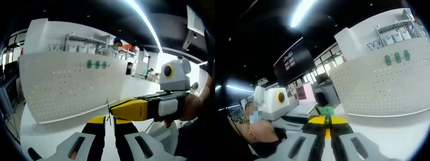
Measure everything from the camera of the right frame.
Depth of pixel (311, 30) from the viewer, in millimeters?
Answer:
2047 millimeters
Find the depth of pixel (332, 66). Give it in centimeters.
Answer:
437.7 centimeters
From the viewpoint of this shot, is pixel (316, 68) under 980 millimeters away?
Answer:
Yes
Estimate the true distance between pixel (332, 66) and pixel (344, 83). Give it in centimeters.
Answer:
408.6 centimeters
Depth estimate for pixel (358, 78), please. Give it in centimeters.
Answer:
34.4 centimeters
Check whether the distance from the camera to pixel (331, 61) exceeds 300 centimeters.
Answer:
Yes
